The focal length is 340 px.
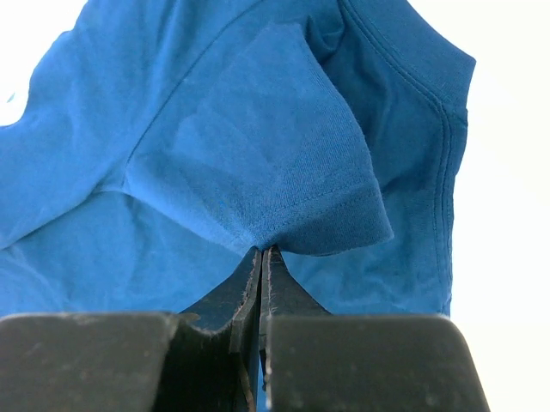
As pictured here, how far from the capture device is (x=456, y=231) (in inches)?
7.72

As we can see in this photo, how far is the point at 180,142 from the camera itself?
0.220 metres

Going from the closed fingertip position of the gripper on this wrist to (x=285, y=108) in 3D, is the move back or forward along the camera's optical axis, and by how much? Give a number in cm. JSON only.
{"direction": "forward", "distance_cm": 2.3}

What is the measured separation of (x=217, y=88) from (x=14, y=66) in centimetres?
22.7

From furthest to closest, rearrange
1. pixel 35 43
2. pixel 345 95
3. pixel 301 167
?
pixel 35 43 > pixel 345 95 > pixel 301 167

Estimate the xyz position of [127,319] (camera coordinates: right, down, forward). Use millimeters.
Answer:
(-15, 11, 34)

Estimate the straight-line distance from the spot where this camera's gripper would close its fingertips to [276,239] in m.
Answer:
0.008

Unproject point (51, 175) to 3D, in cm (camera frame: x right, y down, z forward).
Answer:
(-20.1, -3.0, 30.1)

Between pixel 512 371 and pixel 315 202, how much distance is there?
174 millimetres

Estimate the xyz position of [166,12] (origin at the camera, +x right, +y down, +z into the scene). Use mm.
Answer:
(-70, -124, 212)

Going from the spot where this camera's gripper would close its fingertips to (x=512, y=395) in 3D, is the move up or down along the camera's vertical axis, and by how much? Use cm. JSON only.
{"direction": "down", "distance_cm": 9.9}

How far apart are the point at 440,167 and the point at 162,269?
0.229 metres

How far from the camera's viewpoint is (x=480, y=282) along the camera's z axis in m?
0.199

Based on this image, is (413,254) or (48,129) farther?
(48,129)

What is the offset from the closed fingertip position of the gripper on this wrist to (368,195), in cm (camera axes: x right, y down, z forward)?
(4.5, -2.5, 0.0)

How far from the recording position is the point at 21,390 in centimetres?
3.0

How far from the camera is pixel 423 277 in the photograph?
19.9 centimetres

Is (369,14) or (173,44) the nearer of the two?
(369,14)

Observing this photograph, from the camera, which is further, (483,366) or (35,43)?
(35,43)

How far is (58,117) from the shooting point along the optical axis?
27.6 centimetres

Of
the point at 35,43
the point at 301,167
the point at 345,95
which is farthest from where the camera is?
the point at 35,43

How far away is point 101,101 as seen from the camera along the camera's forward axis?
0.251 m

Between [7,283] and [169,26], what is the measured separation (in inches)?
14.62

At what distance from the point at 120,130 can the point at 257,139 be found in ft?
0.441

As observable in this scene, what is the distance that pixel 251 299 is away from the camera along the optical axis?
0.088 m

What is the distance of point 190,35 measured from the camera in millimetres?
214

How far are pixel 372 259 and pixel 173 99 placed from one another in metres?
0.171
